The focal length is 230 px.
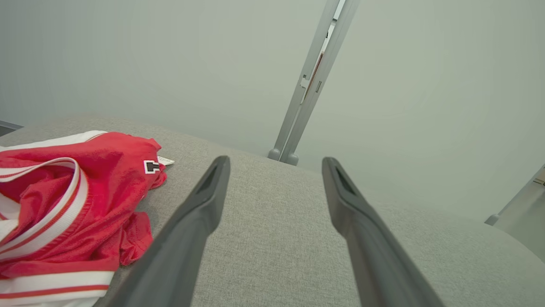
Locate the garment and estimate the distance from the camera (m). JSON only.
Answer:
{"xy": [61, 202], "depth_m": 0.160}

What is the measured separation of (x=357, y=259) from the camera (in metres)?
0.07

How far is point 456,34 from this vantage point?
2.087 feet

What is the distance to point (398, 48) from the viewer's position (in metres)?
0.65

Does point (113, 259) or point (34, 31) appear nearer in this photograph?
point (113, 259)

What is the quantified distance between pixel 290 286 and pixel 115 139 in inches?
8.86

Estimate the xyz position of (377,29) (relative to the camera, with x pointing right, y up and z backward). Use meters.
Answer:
(0.288, 0.342, -0.629)

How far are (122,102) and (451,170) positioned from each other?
3.806ft

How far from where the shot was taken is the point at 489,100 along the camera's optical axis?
72.6 cm

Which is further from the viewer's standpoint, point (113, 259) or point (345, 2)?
point (345, 2)

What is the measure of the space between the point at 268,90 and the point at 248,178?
1.341 ft

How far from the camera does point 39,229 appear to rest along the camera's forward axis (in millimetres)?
151

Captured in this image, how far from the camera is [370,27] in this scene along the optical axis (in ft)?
2.06

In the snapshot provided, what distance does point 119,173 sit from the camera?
189mm

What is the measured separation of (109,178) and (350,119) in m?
0.69

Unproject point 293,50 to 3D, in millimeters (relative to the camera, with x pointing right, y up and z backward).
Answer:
(58, 291, -653)

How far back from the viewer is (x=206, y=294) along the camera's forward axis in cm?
20.4

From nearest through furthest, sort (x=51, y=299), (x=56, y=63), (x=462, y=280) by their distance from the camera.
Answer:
(x=51, y=299) < (x=462, y=280) < (x=56, y=63)
